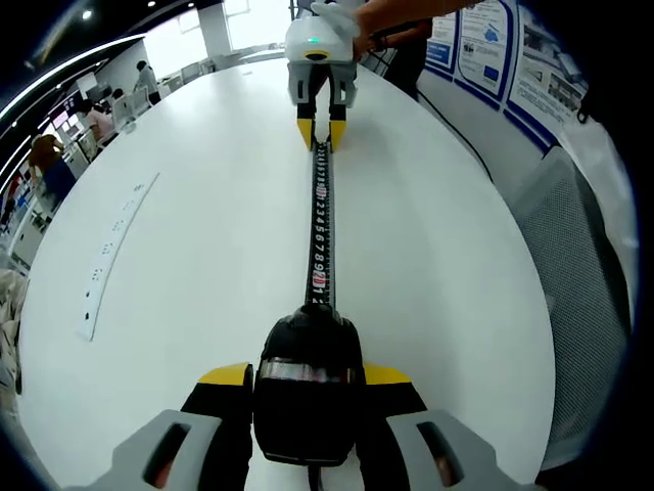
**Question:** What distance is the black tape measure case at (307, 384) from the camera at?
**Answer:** Around 0.069 m.

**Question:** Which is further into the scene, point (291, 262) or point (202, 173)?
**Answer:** Farther: point (202, 173)

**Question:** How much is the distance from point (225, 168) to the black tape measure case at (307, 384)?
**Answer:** I'd say 0.295 m.

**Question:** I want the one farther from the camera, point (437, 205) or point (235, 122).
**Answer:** Point (235, 122) sits farther back.

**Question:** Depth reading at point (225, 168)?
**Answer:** The camera is 0.272 m from point (225, 168).

